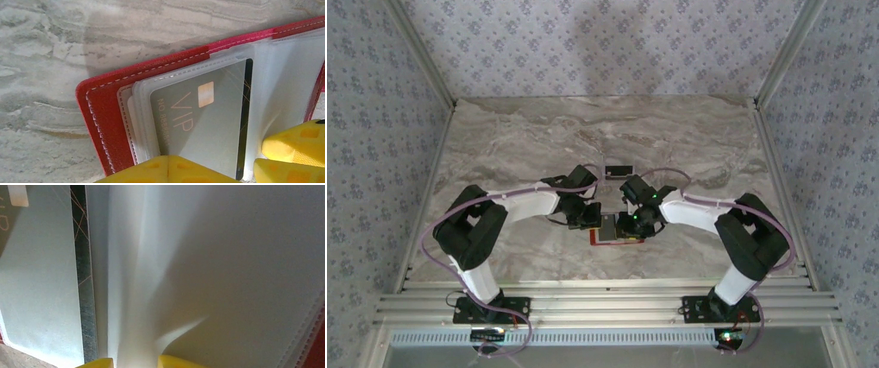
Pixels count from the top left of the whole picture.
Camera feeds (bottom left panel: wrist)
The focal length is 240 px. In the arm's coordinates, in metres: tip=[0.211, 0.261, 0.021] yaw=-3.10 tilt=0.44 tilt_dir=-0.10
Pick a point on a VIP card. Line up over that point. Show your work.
VIP card: at (24, 255)
Where the gripper would land: (139, 363)
Gap right in the picture ≈ -0.047 m
Gap up in the picture ≈ 0.042 m
Picture right, in the arm's axes = (cos(yaw), sin(yaw)) = (cos(-3.10), sin(-3.10)) = (-0.999, -0.042)
Picture up, in the arm's axes = (-sin(yaw), cos(yaw)) = (0.042, -0.999)
Move = gap right × picture right + gap up × picture up = -0.047 × (-0.999, -0.042) + 0.042 × (0.042, -0.999) = (0.049, -0.040) m
Target = tip + move = (0.211, 0.261) + (0.049, -0.040) = (0.260, 0.221) m
Distance to move = √(0.049² + (-0.040)²) = 0.063 m
Already lined up (within 0.02 m)? 0.063 ≥ 0.02, so no
